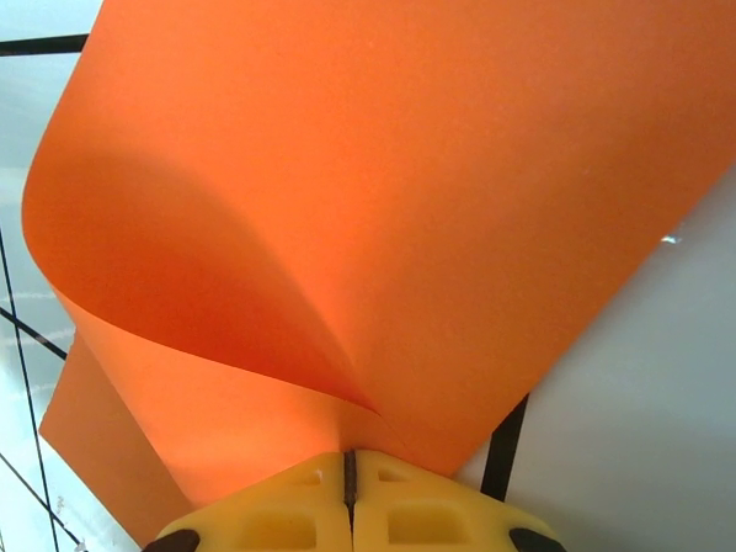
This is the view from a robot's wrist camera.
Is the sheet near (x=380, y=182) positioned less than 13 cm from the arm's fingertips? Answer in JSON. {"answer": true}
